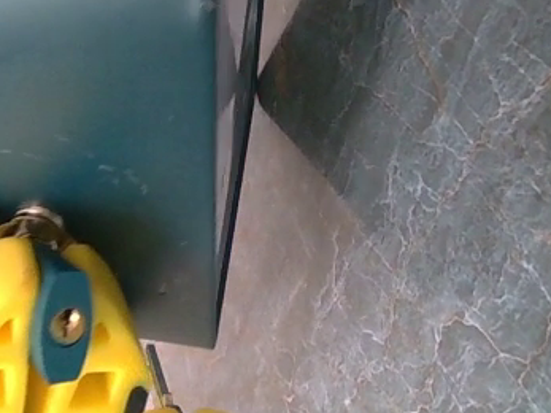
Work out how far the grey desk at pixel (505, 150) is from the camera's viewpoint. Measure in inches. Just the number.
5.7
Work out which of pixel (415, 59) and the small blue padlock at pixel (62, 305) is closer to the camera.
small blue padlock at pixel (62, 305)
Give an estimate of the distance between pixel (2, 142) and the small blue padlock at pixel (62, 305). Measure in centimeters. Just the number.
3.7
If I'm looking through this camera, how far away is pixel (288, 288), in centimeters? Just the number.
27.6
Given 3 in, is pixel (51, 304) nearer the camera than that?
no
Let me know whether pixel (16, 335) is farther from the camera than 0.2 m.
no
